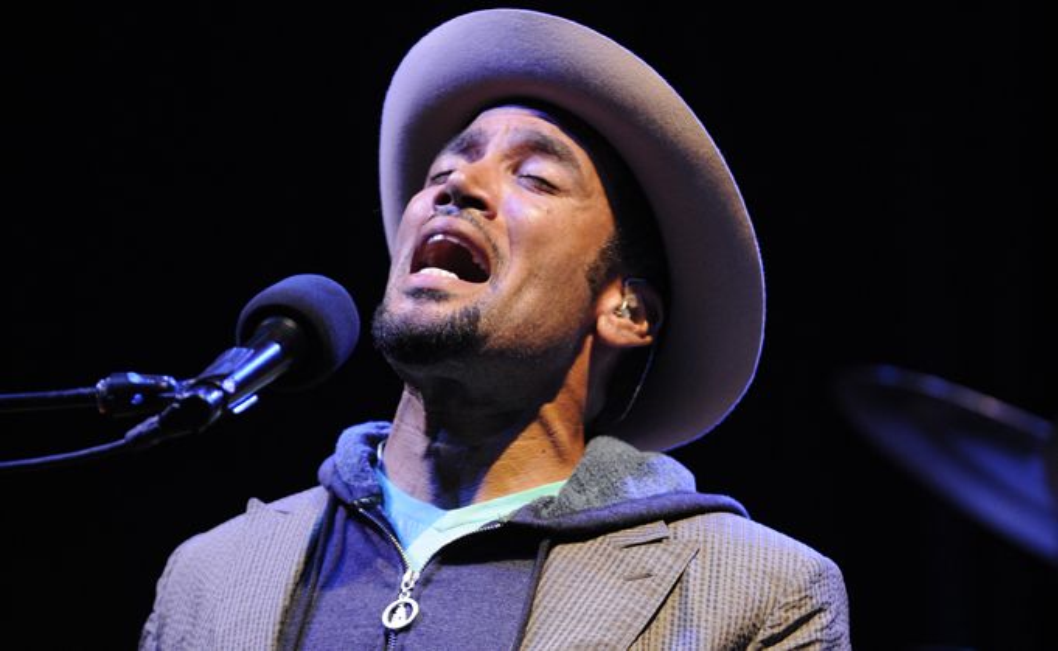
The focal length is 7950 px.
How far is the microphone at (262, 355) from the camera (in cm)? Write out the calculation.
Opposite edges: (129, 433), (360, 318)
Actual size across the view ≈ 16.9 cm
Size in the image = sqrt((360 - 129)^2 + (433 - 318)^2) = 258 px
Depth = focal length * actual size / size in the image = 7950 * 16.9 / 258 = 520.8 cm
